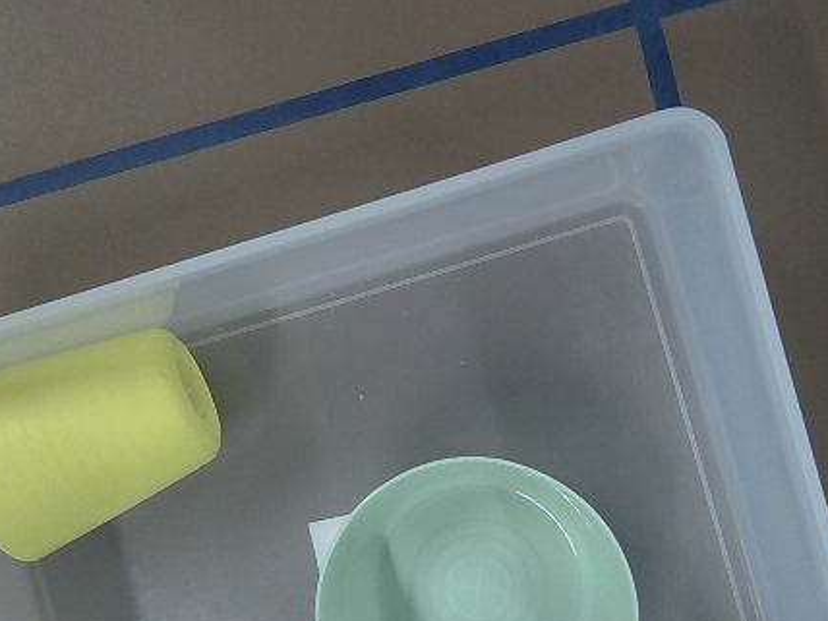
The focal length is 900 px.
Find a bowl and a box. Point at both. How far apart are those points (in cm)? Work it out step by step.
Bowl: pixel (478, 618), depth ≈ 37.5 cm
Box: pixel (757, 411), depth ≈ 29.9 cm
Gap across the image ≈ 12.5 cm
Depth gap = 37.5 - 29.9 = 7.6 cm
Total distance = √(gap across the image² + depth gap²) = √(12.5² + 7.6²) = 14.6 cm
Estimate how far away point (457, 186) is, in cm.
27.5
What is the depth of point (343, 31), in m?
0.38
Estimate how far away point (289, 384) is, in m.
0.38
